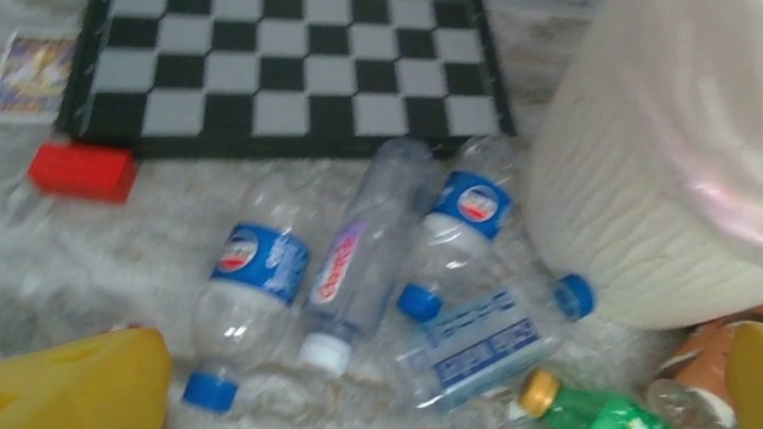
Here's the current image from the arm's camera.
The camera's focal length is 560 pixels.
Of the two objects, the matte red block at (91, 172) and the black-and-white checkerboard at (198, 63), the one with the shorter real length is the matte red block.
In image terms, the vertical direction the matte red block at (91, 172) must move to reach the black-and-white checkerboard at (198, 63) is up.
